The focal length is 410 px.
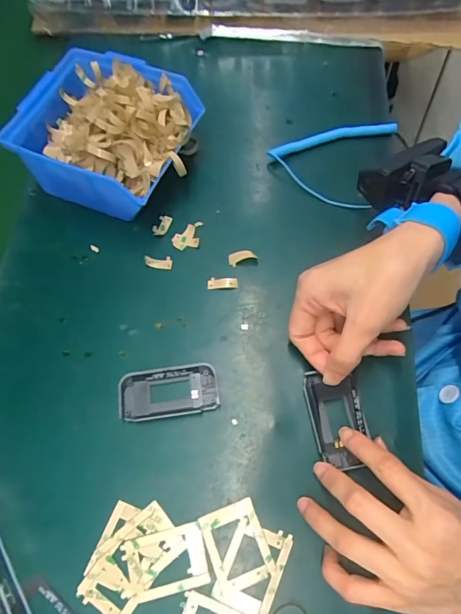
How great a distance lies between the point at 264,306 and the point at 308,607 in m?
0.22

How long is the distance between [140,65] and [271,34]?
0.18 metres

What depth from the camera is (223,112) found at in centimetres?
46.3

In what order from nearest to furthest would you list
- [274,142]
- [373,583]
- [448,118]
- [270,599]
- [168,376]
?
[373,583] → [270,599] → [168,376] → [274,142] → [448,118]

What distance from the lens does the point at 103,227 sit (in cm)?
39.8

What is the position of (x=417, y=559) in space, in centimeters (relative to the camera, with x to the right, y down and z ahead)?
(10.5, 14.3, 21.3)

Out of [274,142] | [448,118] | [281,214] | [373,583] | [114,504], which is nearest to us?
[373,583]

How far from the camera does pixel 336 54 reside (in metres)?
0.48

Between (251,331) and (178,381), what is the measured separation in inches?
2.87

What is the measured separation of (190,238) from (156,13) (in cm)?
29.3

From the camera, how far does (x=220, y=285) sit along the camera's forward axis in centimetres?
35.8

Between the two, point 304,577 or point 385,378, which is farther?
point 385,378

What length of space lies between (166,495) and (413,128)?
1.49 meters

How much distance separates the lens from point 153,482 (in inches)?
11.42

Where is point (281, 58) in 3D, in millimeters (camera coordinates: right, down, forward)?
(60, -279, 502)

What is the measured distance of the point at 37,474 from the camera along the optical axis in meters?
0.30

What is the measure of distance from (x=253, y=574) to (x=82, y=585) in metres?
0.12

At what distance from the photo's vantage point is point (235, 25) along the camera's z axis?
48.8 cm

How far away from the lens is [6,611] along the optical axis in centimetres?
24.3

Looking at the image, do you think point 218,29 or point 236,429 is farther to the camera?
point 218,29

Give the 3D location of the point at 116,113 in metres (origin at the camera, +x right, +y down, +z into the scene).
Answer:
(-0.096, -0.162, 0.376)

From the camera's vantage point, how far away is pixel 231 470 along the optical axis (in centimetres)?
29.0

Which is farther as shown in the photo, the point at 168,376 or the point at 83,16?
the point at 83,16
